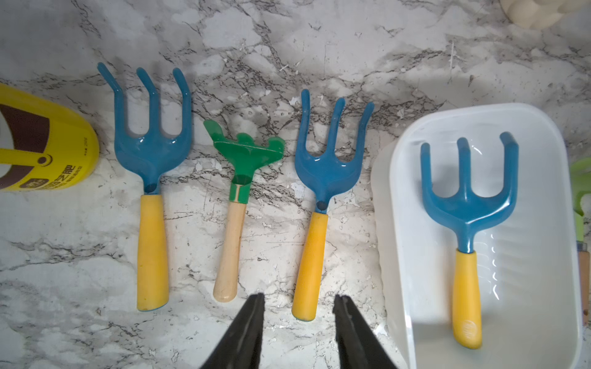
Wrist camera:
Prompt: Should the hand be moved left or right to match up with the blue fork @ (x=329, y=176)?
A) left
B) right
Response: B)

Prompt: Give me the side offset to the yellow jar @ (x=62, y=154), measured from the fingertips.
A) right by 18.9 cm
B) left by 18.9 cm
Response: B)

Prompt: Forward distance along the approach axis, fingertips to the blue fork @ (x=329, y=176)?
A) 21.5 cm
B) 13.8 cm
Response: B)

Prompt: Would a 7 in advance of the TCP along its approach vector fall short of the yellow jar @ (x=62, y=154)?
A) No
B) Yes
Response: A)

